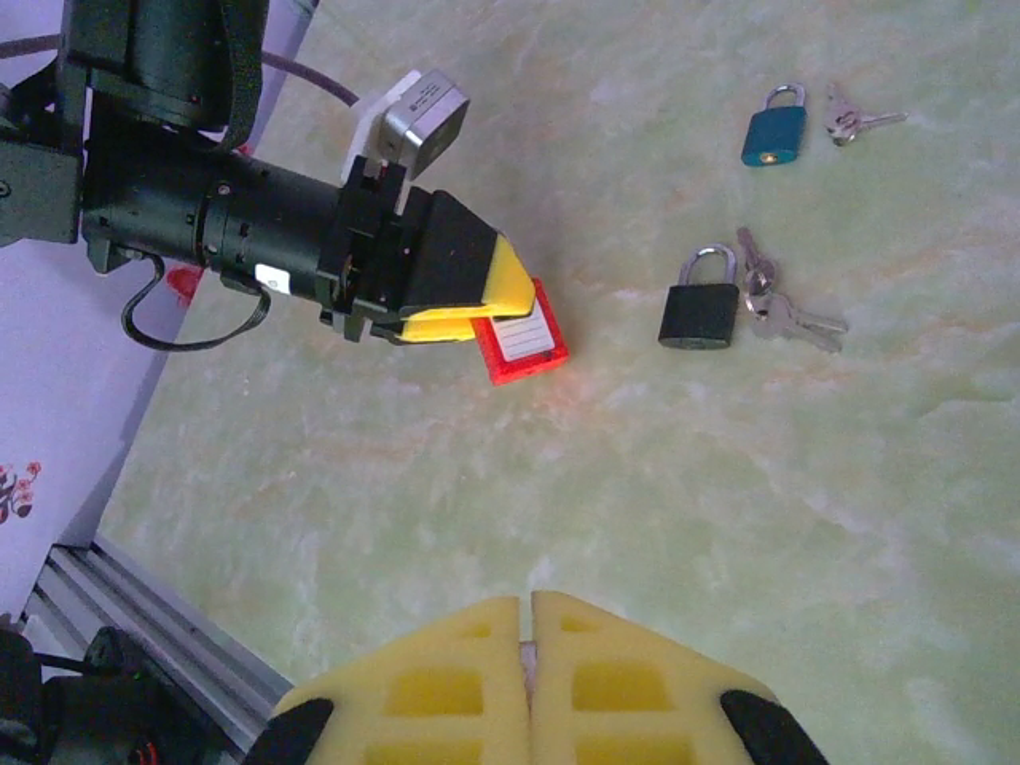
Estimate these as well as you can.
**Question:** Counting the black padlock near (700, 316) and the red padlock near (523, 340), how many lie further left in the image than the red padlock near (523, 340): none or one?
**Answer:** none

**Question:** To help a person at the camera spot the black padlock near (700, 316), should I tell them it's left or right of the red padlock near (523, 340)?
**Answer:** right

